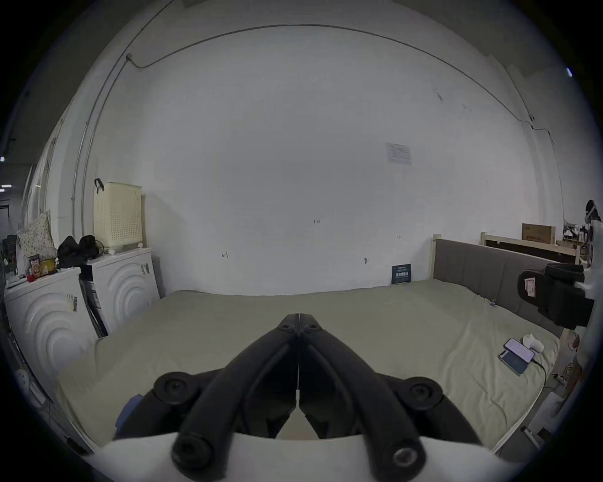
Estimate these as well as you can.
* **estimated depth of the spot at pixel (414, 286):** 41.6in
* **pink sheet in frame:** no
* **pixel of the green sheet:** (374, 313)
* **estimated 3D distance, the spot at pixel (303, 271) to the spot at pixel (159, 297):** 44.6in
